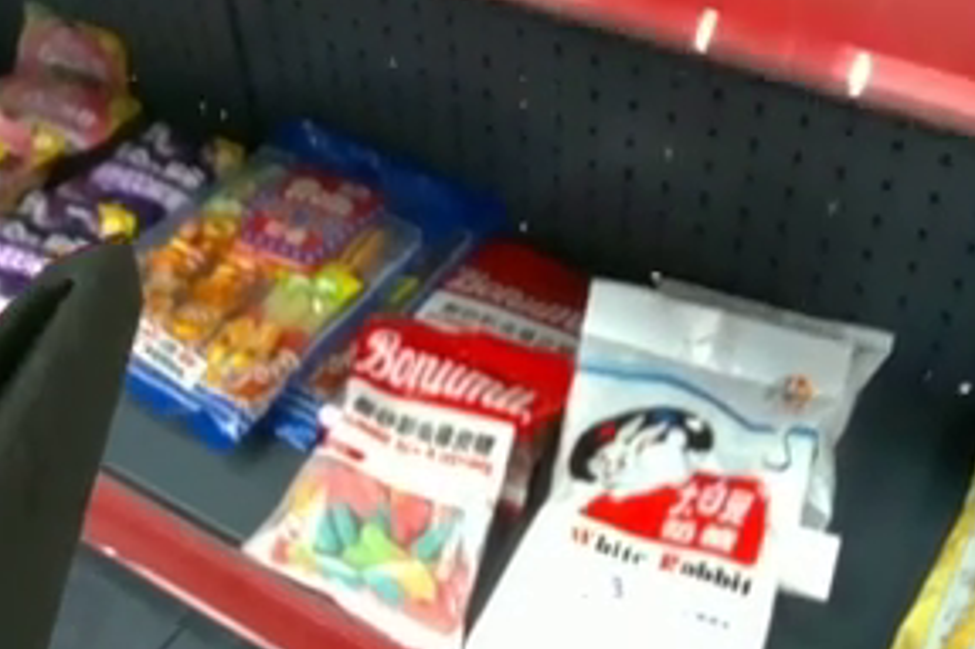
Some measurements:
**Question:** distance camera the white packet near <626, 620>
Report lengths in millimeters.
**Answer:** Close to 537 mm.

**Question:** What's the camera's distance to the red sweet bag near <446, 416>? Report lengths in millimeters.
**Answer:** 600 mm or so.

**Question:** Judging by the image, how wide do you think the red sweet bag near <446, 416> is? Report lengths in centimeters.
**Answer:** About 10.3 cm across.

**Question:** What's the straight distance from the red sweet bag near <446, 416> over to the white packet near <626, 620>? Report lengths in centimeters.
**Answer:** About 14.3 cm.

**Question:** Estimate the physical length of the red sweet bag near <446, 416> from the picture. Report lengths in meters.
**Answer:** Best guess, 0.166 m.

